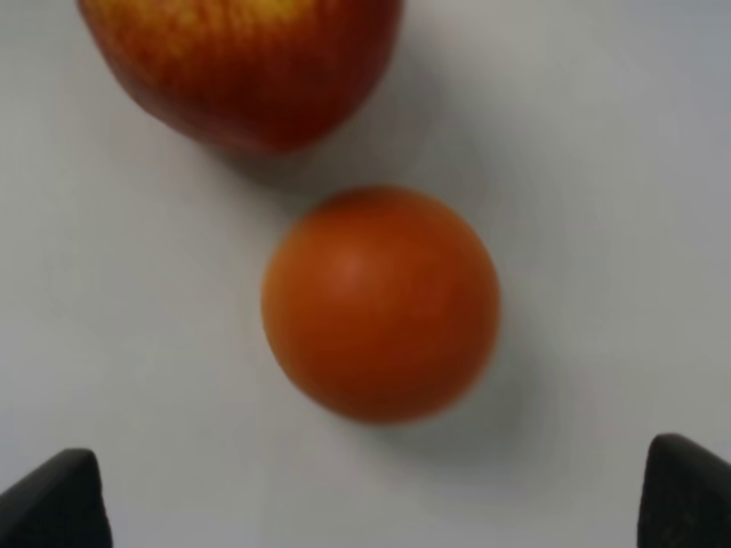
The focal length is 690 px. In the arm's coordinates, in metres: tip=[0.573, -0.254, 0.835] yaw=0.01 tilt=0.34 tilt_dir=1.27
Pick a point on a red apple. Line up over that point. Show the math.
Red apple: pixel (244, 74)
Where the gripper would land: (343, 372)
Error right in the picture ≈ -0.025 m
Error up in the picture ≈ 0.072 m
Picture right, in the arm's axes = (cos(yaw), sin(yaw)) = (cos(0.01), sin(0.01)) = (1.000, 0.010)
Picture up, in the arm's axes = (-sin(yaw), cos(yaw)) = (-0.010, 1.000)
Move = error right × picture right + error up × picture up = -0.025 × (1.000, 0.010) + 0.072 × (-0.010, 1.000) = (-0.026, 0.072) m
Goal = tip + move = (0.573, -0.254) + (-0.026, 0.072) = (0.547, -0.182) m
Length of the move = √((-0.026)² + 0.072²) = 0.077 m
Lined up before moving (within 0.02 m)? 0.077 ≥ 0.02, so no
